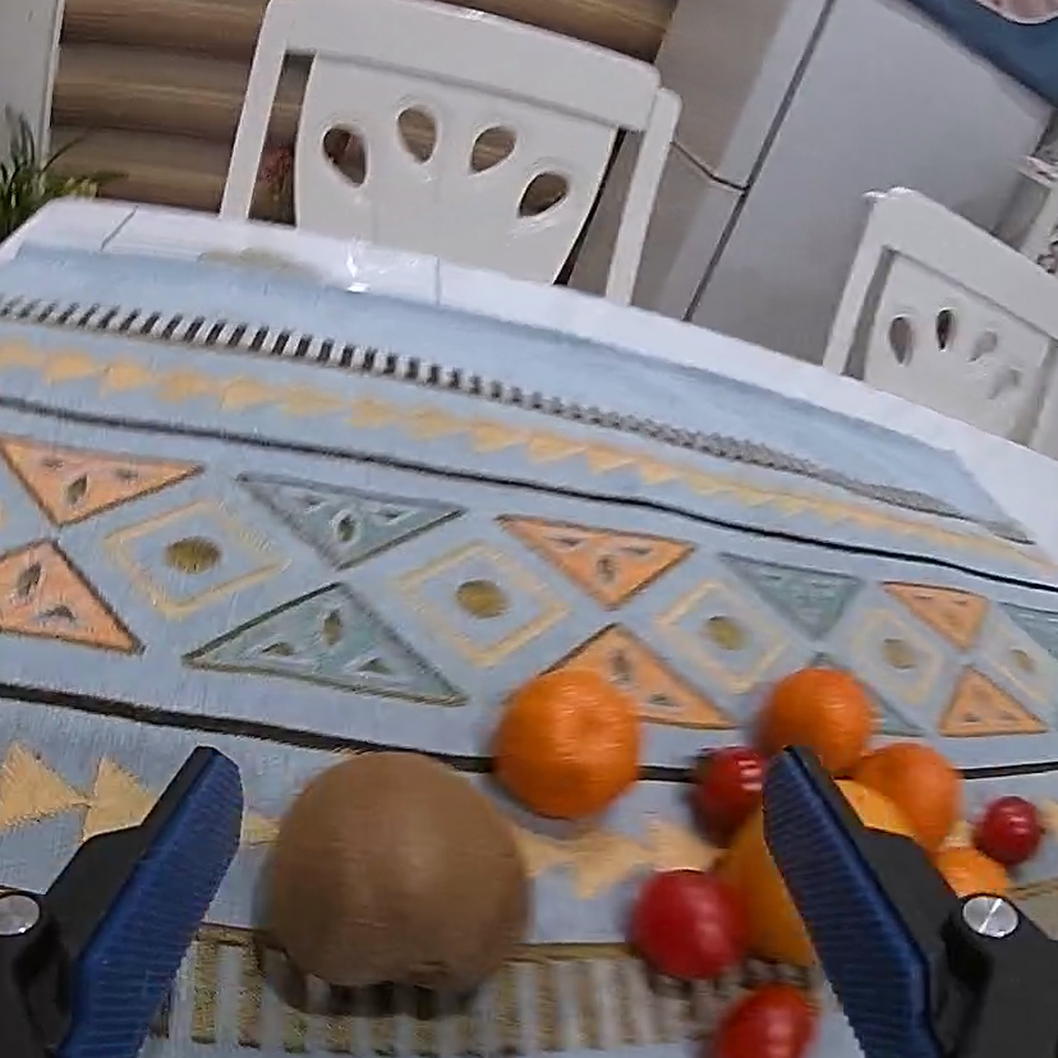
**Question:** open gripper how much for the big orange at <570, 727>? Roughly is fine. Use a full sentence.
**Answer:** To grasp the big orange at <570, 727>, the gripper must open about 4 cm.

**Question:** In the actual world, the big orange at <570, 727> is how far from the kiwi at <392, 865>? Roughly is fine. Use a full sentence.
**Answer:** From the big orange at <570, 727> to the kiwi at <392, 865> it is 8 cm.

